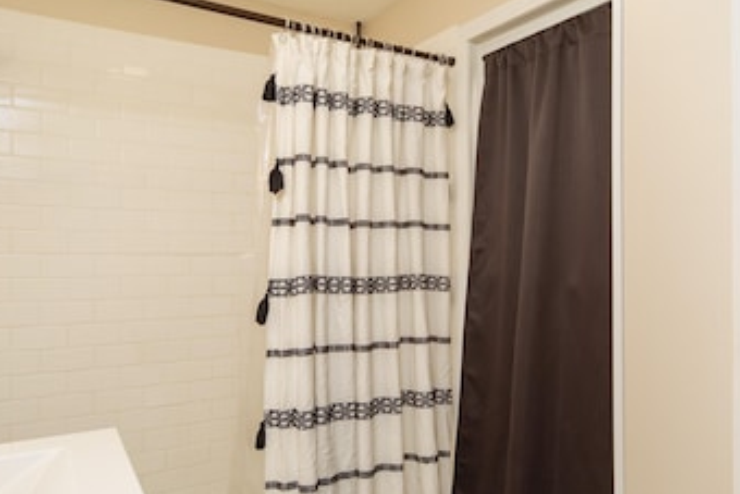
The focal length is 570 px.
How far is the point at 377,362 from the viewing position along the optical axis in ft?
5.94

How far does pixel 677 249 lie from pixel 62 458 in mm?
1419

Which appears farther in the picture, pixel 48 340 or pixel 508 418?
pixel 48 340

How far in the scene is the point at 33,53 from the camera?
2.23 m

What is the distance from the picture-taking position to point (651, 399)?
934mm

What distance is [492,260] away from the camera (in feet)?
6.05

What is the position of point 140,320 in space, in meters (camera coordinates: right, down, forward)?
(-0.87, 0.30, 2.31)

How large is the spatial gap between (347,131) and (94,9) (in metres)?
1.18

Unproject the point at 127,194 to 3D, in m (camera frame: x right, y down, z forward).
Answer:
(-0.90, -0.18, 2.32)

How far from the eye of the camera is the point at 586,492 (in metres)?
1.40

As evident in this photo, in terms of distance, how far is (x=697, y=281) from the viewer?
0.88 meters

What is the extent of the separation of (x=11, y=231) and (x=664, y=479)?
7.20ft

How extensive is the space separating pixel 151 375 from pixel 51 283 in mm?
480

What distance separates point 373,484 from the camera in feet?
5.76

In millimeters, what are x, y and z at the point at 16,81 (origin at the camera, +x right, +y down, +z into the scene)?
(-1199, -551, 2200)

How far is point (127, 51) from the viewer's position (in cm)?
235

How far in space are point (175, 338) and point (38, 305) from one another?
1.54ft

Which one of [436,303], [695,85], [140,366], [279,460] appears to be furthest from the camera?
[140,366]

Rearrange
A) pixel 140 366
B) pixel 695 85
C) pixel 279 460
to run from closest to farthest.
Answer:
1. pixel 695 85
2. pixel 279 460
3. pixel 140 366

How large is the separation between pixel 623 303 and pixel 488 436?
922mm

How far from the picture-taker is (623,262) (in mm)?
1014

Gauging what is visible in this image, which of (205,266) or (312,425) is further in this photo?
(205,266)

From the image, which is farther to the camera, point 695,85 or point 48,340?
point 48,340
